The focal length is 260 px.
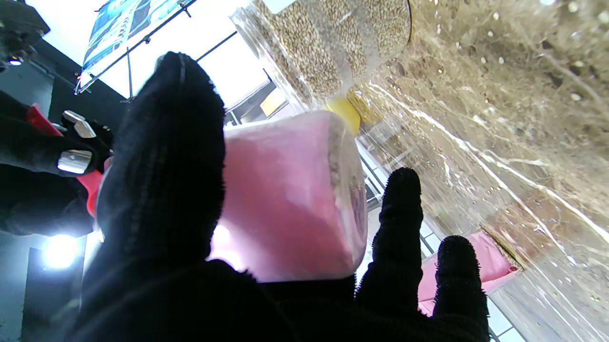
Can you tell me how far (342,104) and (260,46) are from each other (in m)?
0.330

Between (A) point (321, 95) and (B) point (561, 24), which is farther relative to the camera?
(A) point (321, 95)

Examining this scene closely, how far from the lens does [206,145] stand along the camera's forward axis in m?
0.063

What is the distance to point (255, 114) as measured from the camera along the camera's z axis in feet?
3.437

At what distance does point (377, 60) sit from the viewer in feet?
0.486

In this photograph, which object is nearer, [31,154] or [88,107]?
[31,154]

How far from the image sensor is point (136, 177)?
5.4 centimetres

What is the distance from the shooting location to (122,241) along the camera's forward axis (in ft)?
0.167

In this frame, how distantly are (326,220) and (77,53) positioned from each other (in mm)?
4292

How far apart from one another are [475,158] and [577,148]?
0.275 ft

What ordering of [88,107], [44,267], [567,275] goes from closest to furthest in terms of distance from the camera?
1. [567,275]
2. [44,267]
3. [88,107]

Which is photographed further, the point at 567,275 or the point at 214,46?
the point at 214,46

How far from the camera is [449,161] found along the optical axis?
0.234 meters

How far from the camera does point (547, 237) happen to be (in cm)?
17.1

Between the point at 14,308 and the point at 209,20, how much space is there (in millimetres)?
2266

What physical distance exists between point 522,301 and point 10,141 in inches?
18.75

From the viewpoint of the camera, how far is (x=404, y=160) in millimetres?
365

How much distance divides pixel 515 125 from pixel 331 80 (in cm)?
9.9

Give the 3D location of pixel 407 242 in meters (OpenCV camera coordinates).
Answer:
(0.047, 0.032, 0.122)

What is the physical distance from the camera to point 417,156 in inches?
12.14

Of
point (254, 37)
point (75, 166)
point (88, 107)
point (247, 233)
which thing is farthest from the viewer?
point (88, 107)

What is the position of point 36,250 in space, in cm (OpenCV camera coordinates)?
(-192.7, 53.6, 181.2)

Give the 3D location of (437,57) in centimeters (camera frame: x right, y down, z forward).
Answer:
(7.8, -7.1, 15.7)
